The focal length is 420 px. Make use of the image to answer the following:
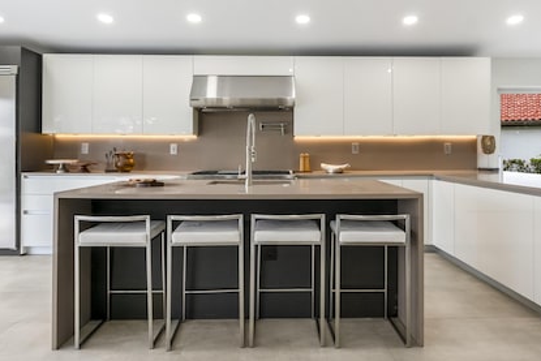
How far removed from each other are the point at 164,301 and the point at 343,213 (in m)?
1.25

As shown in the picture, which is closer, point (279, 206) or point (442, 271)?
point (279, 206)

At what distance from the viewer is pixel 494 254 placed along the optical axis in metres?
3.18

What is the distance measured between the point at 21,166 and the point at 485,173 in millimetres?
4897

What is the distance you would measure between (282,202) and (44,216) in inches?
122

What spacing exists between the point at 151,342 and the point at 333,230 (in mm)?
1172

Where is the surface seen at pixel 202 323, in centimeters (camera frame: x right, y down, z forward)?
(-42, 88, 271)

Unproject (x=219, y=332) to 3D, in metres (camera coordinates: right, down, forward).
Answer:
(-0.29, 0.89, 2.57)

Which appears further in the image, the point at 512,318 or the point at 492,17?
the point at 492,17

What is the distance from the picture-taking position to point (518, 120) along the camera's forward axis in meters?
5.11

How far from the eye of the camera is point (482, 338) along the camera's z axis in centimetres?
243

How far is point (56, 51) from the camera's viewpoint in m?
5.14

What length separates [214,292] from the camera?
2754 millimetres

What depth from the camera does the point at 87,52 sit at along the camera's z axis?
201 inches

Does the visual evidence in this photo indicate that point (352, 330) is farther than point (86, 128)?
No

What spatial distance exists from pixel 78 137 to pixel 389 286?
413cm

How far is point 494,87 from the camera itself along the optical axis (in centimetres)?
508

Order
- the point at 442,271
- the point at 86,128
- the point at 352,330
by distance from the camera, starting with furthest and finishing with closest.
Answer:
the point at 86,128 → the point at 442,271 → the point at 352,330

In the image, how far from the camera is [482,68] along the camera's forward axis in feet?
15.2

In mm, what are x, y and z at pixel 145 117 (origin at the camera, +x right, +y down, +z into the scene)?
(-1418, -721, 4834)

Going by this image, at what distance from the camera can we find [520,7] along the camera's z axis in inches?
144

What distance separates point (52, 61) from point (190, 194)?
3.49 metres

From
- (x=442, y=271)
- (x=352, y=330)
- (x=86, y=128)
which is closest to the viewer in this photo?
(x=352, y=330)
